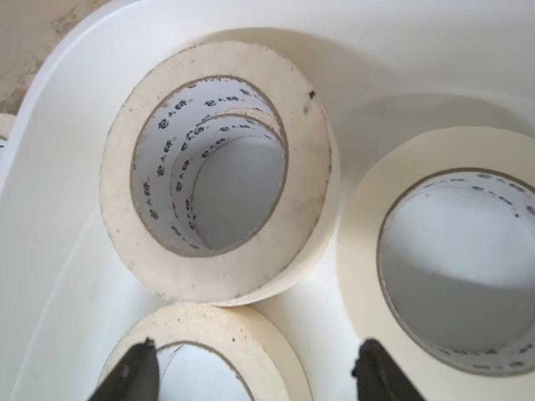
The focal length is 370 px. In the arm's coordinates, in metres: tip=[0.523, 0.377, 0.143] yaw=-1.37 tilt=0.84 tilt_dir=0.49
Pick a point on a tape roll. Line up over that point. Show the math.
Tape roll: at (229, 321)
Going straight down, the gripper lands at: (321, 323)
Offset right in the picture ≈ -0.041 m
Offset up in the picture ≈ 0.002 m
Picture right, in the arm's axes = (cos(yaw), sin(yaw)) = (cos(-1.37), sin(-1.37)) = (0.199, -0.980)
Picture up, in the arm's axes = (-sin(yaw), cos(yaw)) = (0.980, 0.199)
Move = offset right · picture right + offset up · picture up = -0.041 · (0.199, -0.980) + 0.002 · (0.980, 0.199) = (-0.006, 0.041) m
Goal = tip + move = (0.523, 0.377) + (-0.006, 0.041) = (0.517, 0.418) m
Length of the move = √((-0.006)² + 0.041²) = 0.041 m
Lined up to begin with (within 0.02 m)? 0.041 ≥ 0.02, so no
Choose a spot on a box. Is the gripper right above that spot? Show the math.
Box: at (42, 281)
Going straight down, the gripper lands at: (321, 323)
Offset right in the picture ≈ -0.149 m
Offset up in the picture ≈ 0.020 m
Picture right, in the arm's axes = (cos(yaw), sin(yaw)) = (cos(-1.37), sin(-1.37)) = (0.199, -0.980)
Picture up, in the arm's axes = (-sin(yaw), cos(yaw)) = (0.980, 0.199)
Move = offset right · picture right + offset up · picture up = -0.149 · (0.199, -0.980) + 0.020 · (0.980, 0.199) = (-0.010, 0.150) m
Goal = tip + move = (0.523, 0.377) + (-0.010, 0.150) = (0.513, 0.527) m
Length of the move = √((-0.010)² + 0.150²) = 0.150 m
Lined up (within 0.02 m)? 0.150 ≥ 0.02, so no
